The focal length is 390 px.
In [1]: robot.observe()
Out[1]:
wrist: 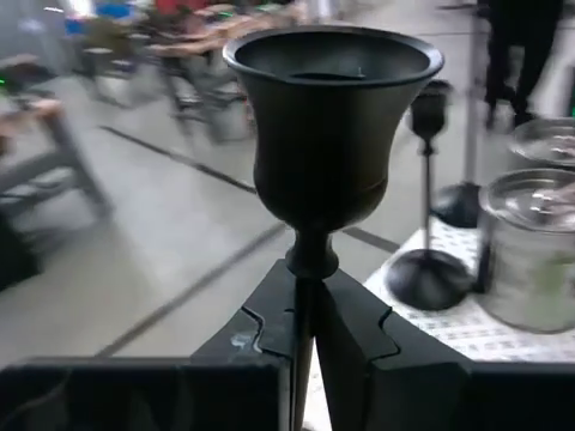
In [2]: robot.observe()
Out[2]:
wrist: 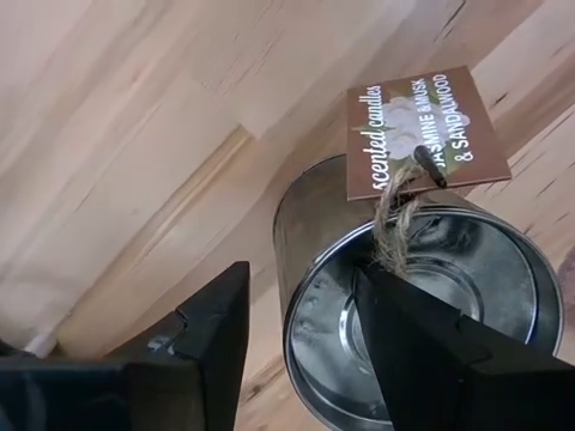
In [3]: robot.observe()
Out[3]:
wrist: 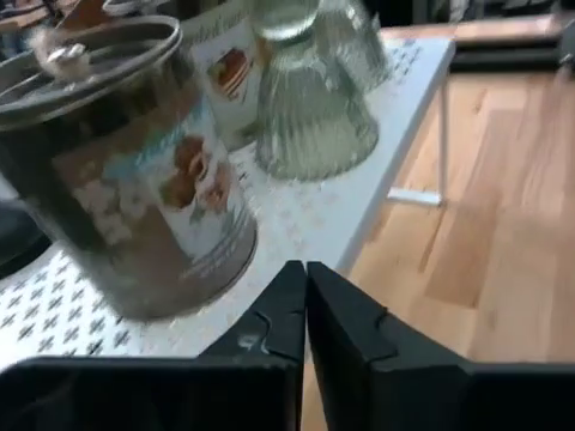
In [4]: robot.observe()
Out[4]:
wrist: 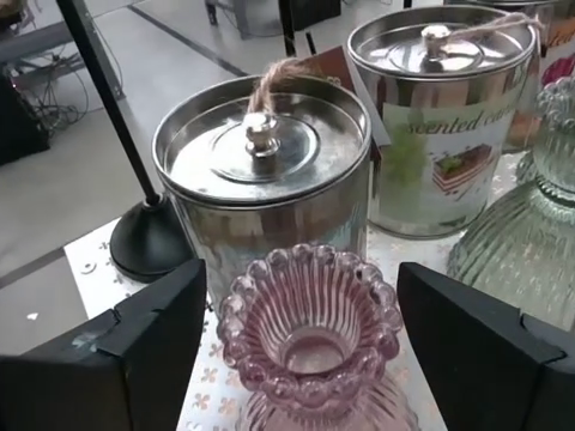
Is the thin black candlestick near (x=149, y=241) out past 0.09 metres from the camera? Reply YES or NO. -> YES
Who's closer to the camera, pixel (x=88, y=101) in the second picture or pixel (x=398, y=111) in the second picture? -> pixel (x=398, y=111) in the second picture
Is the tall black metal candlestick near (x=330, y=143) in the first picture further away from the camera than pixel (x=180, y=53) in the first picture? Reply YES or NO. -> NO
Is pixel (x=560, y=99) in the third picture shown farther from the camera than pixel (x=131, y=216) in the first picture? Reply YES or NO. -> NO
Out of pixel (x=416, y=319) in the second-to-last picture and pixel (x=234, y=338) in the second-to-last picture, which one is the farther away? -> pixel (x=416, y=319) in the second-to-last picture
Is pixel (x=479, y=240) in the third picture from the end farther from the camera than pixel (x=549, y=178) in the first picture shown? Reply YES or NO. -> NO
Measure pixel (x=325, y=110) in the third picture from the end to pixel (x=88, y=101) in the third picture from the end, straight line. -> 0.10 metres
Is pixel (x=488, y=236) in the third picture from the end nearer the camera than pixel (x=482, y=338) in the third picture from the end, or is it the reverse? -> pixel (x=482, y=338) in the third picture from the end
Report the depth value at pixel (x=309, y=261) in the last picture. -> 0.11 metres
